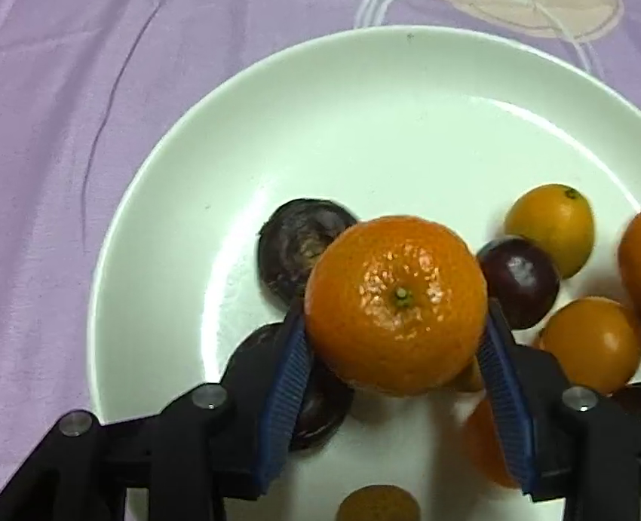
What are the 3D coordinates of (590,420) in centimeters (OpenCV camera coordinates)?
(4.5, 3.0, 6.8)

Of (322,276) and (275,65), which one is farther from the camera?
(275,65)

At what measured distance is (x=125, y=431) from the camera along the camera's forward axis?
0.082m

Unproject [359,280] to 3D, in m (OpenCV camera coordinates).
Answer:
(0.008, 0.004, 0.101)

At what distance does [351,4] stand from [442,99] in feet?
0.319

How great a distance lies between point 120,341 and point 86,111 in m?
0.129

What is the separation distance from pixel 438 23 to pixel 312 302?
0.206 metres

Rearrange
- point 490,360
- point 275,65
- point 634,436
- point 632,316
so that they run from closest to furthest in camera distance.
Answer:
point 634,436 → point 490,360 → point 632,316 → point 275,65

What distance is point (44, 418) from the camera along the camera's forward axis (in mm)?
151

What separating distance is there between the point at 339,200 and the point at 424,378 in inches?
3.84

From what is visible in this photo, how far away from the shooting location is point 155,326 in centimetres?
14.9

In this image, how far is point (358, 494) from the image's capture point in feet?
0.423

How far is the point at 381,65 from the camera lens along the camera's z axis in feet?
0.614

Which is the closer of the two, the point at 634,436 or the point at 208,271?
the point at 634,436

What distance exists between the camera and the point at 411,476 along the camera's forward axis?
145 mm

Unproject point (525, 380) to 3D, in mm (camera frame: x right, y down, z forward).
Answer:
(39, 25, 83)

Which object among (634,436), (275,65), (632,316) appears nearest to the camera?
(634,436)

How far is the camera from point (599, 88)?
6.89 inches

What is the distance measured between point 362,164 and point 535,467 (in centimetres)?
14.4

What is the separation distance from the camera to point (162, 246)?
157mm

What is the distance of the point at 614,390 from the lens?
0.429 ft

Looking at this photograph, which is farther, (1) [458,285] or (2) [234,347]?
(2) [234,347]

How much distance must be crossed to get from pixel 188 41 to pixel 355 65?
102mm
